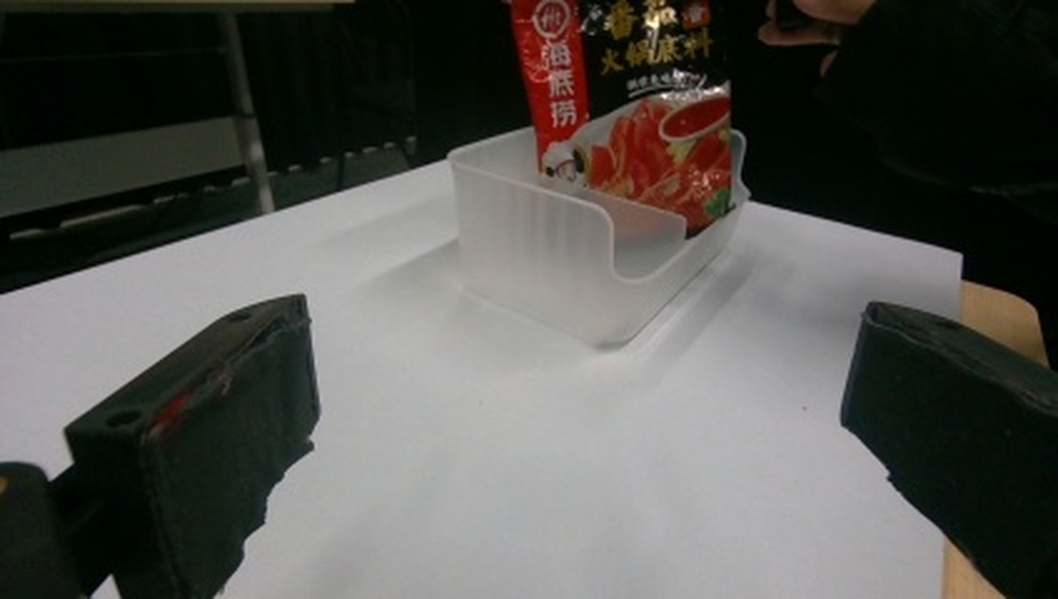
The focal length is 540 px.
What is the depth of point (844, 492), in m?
0.246
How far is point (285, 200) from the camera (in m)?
2.166
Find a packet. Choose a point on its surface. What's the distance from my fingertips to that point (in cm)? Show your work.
Where the fingertips would meet: pixel (575, 335), depth ≈ 11.4 cm
Packet: pixel (622, 58), depth ≈ 37.6 cm
Ahead = object depth - fingertip depth = 37.6 - 11.4 = 26.2 cm
Right of the fingertips ≈ 5.5 cm
Down from the fingertips ≈ -17.6 cm
Distance = √(ahead² + right² + down²) = √(26.2² + 5.5² + (-17.6)²) = 32.0 cm
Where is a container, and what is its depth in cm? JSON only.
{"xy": [582, 260], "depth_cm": 30.1}
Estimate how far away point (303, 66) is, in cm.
230.8
